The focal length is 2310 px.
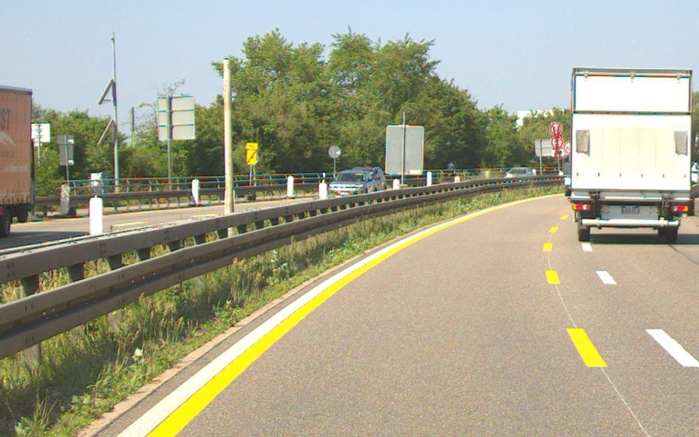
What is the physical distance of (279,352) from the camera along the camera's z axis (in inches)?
768

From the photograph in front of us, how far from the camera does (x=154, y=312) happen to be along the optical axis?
19453 mm

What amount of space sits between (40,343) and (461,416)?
264 centimetres

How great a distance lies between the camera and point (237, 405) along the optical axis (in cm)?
1498

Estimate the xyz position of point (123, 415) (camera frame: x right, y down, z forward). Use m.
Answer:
(-1.37, 1.19, 14.04)

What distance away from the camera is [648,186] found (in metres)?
43.3

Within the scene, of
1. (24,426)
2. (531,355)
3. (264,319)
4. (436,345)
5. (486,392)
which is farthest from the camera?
(264,319)

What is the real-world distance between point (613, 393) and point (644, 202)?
1094 inches

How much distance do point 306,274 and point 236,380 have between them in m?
13.6

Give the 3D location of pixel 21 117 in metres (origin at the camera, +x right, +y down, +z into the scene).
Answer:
(-8.76, -2.69, 61.97)

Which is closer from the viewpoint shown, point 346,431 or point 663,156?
point 346,431

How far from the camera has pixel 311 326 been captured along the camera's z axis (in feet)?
73.6

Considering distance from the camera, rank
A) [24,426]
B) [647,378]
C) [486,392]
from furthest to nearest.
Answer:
[647,378], [486,392], [24,426]

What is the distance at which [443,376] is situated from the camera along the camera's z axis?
56.8ft

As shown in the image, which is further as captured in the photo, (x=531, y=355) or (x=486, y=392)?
(x=531, y=355)

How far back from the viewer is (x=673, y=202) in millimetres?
43304

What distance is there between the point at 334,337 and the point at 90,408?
24.3ft

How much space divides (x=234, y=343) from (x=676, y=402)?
5.94 m

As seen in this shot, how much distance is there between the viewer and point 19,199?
61.7 meters

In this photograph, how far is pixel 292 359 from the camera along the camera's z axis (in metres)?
18.8

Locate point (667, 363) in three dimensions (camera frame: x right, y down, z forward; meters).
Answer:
(2.53, 1.14, 18.31)

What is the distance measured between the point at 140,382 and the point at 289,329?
22.5 ft

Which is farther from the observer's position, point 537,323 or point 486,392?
point 537,323
